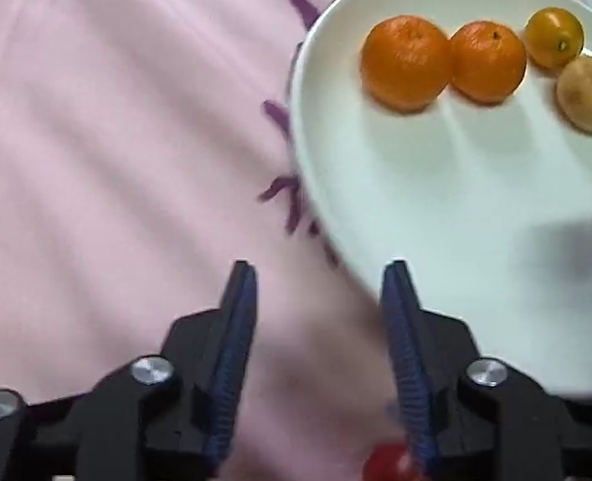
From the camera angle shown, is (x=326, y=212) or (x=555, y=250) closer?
(x=326, y=212)

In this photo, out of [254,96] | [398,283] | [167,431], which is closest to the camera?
[167,431]

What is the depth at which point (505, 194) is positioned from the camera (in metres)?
0.242

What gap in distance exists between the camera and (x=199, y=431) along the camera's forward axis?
0.073m

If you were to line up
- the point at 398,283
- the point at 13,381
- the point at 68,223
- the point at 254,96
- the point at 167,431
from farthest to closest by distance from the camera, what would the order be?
the point at 254,96 > the point at 68,223 > the point at 13,381 > the point at 398,283 > the point at 167,431

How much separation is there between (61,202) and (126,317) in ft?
0.207

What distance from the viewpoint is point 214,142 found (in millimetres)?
241

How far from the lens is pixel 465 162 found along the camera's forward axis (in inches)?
9.75

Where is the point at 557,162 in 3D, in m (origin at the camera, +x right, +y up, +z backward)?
(0.143, 0.038, -0.254)

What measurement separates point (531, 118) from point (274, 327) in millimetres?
183

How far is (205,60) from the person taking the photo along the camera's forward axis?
258 mm

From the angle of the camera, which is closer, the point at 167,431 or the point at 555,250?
the point at 167,431

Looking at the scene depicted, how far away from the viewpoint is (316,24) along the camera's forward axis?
0.235m

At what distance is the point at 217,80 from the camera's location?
0.831 feet

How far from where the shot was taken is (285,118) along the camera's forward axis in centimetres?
24.7

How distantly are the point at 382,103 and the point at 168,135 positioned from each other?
0.109 meters

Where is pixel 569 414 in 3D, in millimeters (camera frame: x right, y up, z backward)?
(45, -31, -75)

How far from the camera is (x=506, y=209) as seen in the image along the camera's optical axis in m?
0.238

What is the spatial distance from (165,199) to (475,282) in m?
0.144

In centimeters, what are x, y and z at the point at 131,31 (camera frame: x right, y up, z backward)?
(-9.5, 11.5, -26.5)

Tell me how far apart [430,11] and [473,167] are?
103 mm

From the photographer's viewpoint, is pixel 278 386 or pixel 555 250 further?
pixel 555 250

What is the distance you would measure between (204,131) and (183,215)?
0.046 metres
